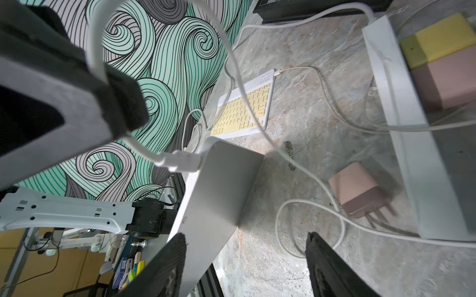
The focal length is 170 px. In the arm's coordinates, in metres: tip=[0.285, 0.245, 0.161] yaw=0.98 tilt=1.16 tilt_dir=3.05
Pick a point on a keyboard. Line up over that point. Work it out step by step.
Keyboard: pixel (233, 124)
Going straight down, the gripper lands at: (347, 240)
Error right in the image: about -0.215 m
Error up in the image: about 0.257 m
Image right, in the arm's axes = (cos(yaw), sin(yaw)) = (cos(0.98), sin(0.98)) = (0.557, 0.830)
Image up, in the arm's axes = (-sin(yaw), cos(yaw)) = (-0.830, 0.557)
Move = error right * image right + error up * image up = -0.215 * (0.557, 0.830) + 0.257 * (-0.830, 0.557) = (-0.333, -0.035) m
Goal = tip + move = (0.285, 0.245) + (-0.333, -0.035) = (-0.048, 0.210) m
Distance to move = sqrt((-0.333)^2 + (-0.035)^2) = 0.335 m
Lined up before moving (within 0.02 m)? 0.335 >= 0.02, so no
